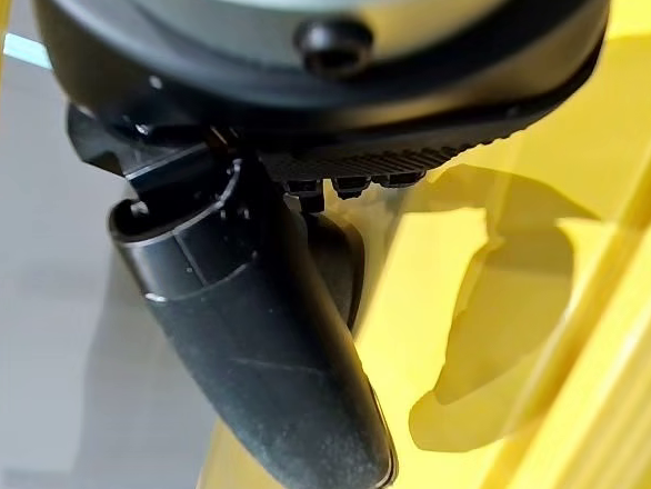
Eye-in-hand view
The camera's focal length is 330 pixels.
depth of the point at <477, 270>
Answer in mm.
About 152mm

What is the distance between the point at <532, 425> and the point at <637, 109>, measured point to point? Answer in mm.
About 110mm

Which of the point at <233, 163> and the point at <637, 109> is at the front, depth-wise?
The point at <233, 163>

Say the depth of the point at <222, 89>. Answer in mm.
About 45mm

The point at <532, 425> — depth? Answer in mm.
About 117mm

